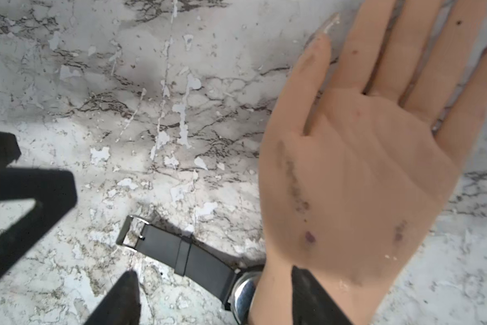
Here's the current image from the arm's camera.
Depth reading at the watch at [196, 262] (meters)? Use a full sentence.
The distance from the camera to the watch at [196, 262] is 0.179 metres.

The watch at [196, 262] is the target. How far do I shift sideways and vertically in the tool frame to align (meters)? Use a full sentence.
The alignment correction needed for the watch at [196, 262] in the gripper frame is 0.009 metres to the left and 0.063 metres down.

